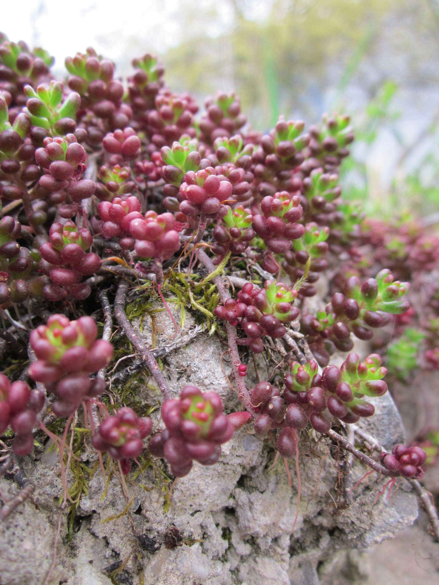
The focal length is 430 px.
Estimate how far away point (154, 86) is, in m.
0.122
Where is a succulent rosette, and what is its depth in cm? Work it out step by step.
Pixel: (355, 314)
Edges: (310, 344), (406, 282)
Size in the image = sqrt((406 - 310)^2 + (344 - 282)^2) = 114 px
Real size ≈ 2.7 cm
Distance = focal length * real size / size in the image = 430 * 2.7 / 114 = 10.2 cm
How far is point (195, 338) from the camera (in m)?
0.091
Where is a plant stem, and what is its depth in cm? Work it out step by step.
Pixel: (230, 334)
Edges: (202, 250), (253, 417)
Size in the image = sqrt((253 - 202)^2 + (417 - 250)^2) = 175 px
Real size ≈ 3.6 cm
Distance = focal length * real size / size in the image = 430 * 3.6 / 175 = 8.8 cm
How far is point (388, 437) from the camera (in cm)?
10.3
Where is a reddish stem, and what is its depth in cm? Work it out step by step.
Pixel: (137, 339)
Edges: (117, 288), (168, 398)
Size in the image = sqrt((168 - 117)^2 + (398 - 288)^2) = 121 px
Real size ≈ 2.4 cm
Distance = focal length * real size / size in the image = 430 * 2.4 / 121 = 8.5 cm
